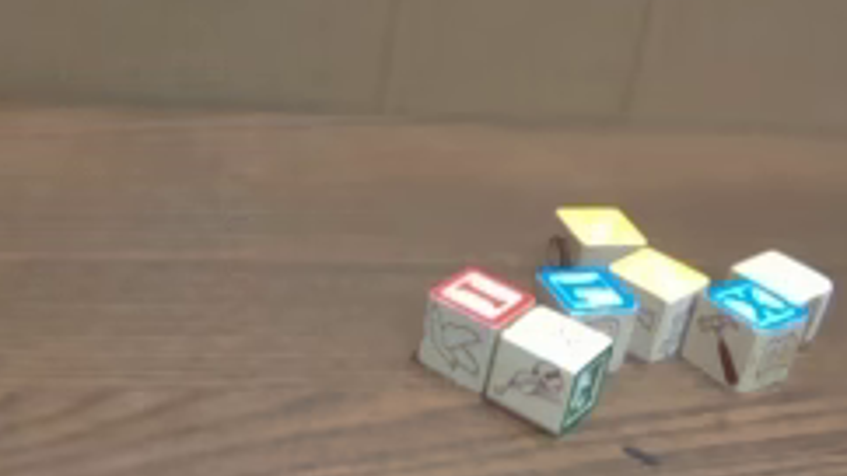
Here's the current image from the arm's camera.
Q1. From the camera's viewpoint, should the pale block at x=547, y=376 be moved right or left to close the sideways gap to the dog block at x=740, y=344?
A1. right

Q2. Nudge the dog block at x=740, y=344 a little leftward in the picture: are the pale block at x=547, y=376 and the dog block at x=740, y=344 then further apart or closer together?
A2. closer together

